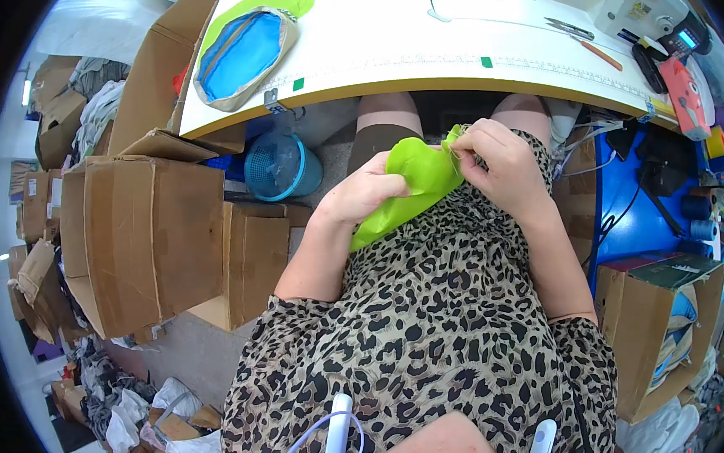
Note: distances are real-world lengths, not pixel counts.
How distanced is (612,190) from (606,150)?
3.59 inches

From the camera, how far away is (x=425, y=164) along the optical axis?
9.14 inches

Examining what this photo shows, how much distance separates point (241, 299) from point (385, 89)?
701mm

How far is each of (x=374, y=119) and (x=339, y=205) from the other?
1.060 feet

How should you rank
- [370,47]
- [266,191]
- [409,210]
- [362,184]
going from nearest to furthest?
1. [362,184]
2. [409,210]
3. [370,47]
4. [266,191]

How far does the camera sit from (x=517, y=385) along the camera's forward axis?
152 mm

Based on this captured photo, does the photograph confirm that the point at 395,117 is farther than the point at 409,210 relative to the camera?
Yes

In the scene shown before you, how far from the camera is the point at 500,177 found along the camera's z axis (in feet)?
0.683

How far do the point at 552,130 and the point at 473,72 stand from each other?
325 millimetres

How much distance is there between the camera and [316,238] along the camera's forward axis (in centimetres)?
28.8

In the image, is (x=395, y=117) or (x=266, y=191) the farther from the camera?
(x=266, y=191)

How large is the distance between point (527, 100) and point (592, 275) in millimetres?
409

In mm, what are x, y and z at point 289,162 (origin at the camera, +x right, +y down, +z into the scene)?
(-290, -254, 973)

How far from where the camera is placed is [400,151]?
0.236 metres

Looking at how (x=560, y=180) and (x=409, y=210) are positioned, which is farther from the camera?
(x=560, y=180)

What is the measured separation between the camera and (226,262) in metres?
0.671

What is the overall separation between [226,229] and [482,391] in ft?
2.341

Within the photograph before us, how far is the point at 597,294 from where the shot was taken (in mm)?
358

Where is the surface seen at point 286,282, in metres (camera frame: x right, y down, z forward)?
(-0.106, 0.077, 0.344)

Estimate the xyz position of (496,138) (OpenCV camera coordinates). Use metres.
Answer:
(0.121, -0.081, 0.204)

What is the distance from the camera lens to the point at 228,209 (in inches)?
25.96

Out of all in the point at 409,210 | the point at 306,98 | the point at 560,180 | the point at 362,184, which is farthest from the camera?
the point at 560,180

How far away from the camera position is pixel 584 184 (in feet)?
1.453
